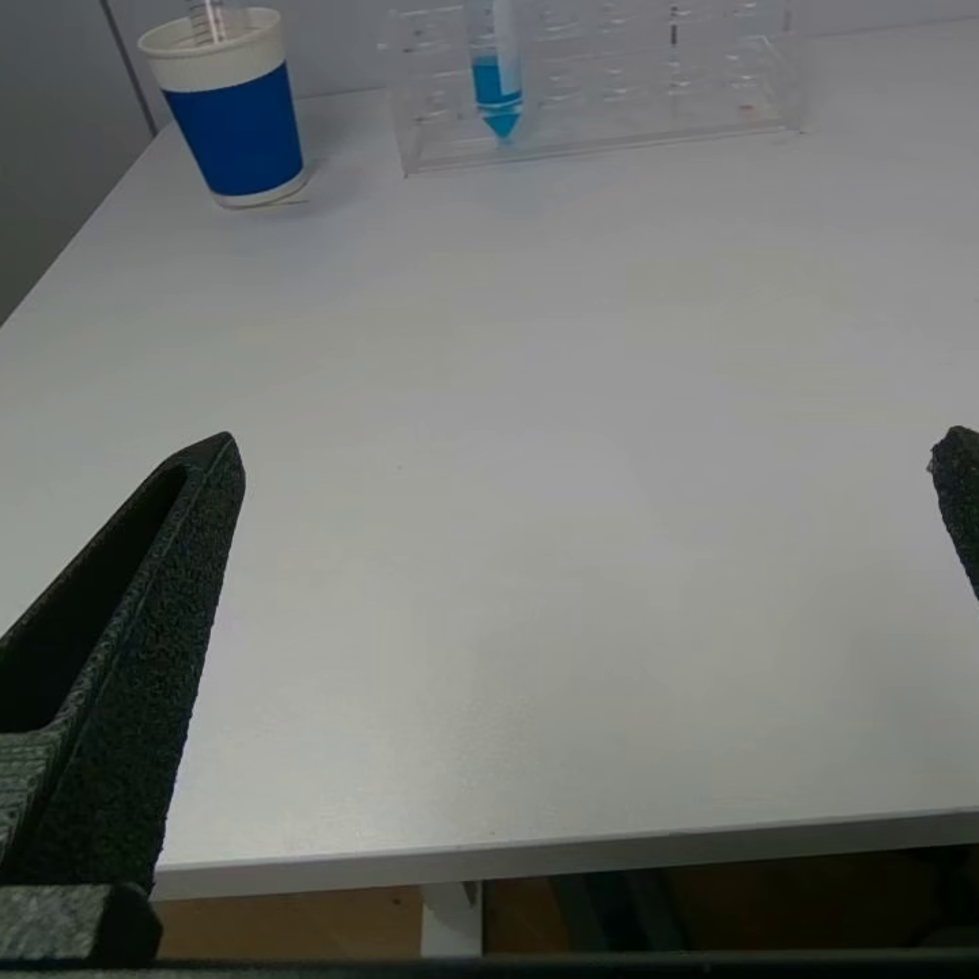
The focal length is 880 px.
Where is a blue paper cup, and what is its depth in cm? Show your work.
Pixel: (220, 76)
Edges: (177, 120), (292, 98)
Apparent size = sqrt((292 - 177)^2 + (120 - 98)^2) = 117 px
Real size ≈ 6.3 cm
Distance = focal length * real size / apparent size = 880 * 6.3 / 117 = 47.4 cm
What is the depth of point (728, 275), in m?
0.396
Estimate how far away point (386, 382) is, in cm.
36.7
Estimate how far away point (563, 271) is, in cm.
41.6
